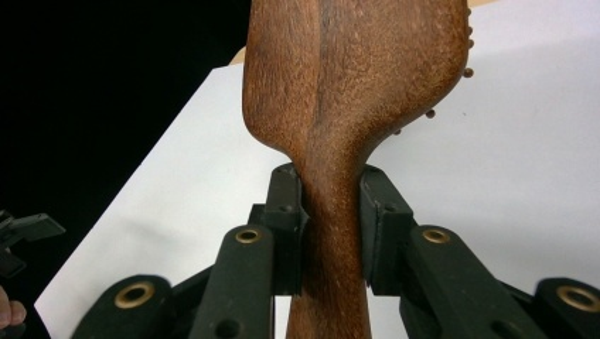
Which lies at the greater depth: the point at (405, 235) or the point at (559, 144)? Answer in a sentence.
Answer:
I think the point at (559, 144).
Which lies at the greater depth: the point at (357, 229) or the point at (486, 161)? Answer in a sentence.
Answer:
I think the point at (486, 161).
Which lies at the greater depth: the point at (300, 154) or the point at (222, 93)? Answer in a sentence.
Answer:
I think the point at (222, 93).
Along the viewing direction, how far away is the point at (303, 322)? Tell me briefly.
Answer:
3.3 inches, roughly.
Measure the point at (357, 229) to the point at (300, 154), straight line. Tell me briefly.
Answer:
Best guess: 1.1 inches.
